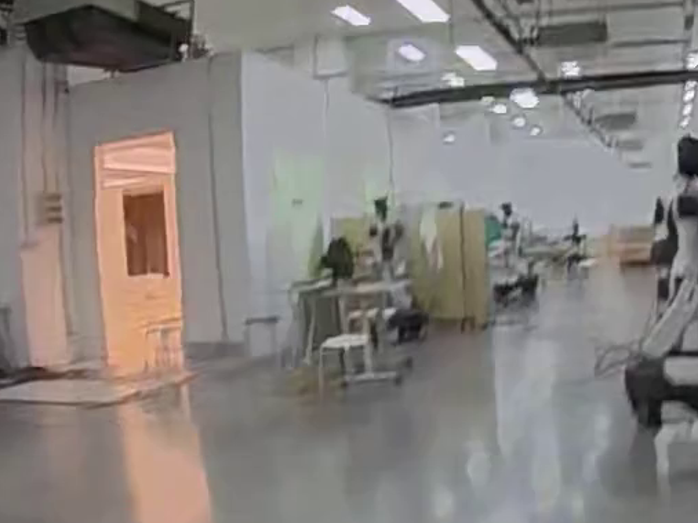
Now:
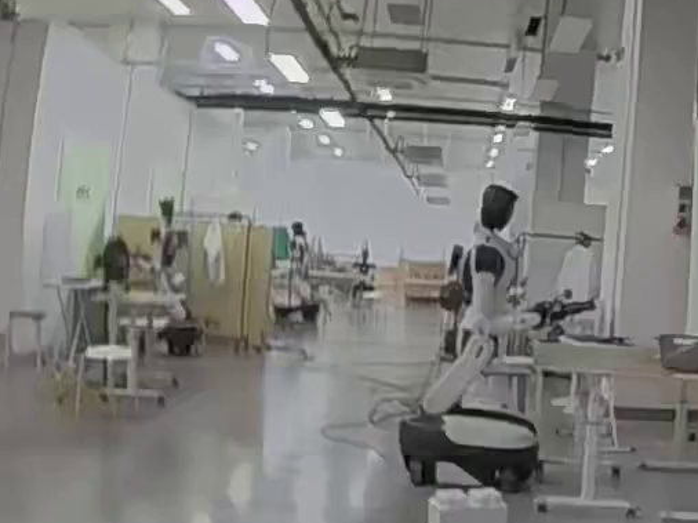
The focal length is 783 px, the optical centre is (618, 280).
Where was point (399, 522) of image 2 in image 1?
[630, 460]
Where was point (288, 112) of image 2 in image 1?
[481, 100]
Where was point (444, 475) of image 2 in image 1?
[669, 413]
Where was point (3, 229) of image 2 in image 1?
[227, 247]
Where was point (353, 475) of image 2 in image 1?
[584, 426]
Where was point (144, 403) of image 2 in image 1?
[382, 385]
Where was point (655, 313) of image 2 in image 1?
out of view
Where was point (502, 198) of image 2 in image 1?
[694, 148]
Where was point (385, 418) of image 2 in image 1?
[610, 369]
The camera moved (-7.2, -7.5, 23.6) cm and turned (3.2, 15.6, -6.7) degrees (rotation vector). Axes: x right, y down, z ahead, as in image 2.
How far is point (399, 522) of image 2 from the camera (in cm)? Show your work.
Same point in image 1: (630, 460)
Lens distortion: too large to triangulate
Estimated depth: about 329.5 cm
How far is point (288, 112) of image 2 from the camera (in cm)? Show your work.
Same point in image 1: (481, 100)
Lens distortion: too large to triangulate
Estimated depth: about 667.5 cm
